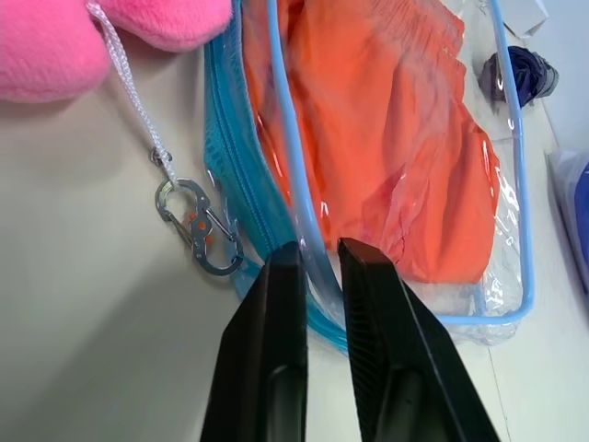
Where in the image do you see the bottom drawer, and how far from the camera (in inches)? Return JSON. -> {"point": null, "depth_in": null}
Which one's further back, point (21, 385) or the metal clip? Return JSON. -> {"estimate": "metal clip"}
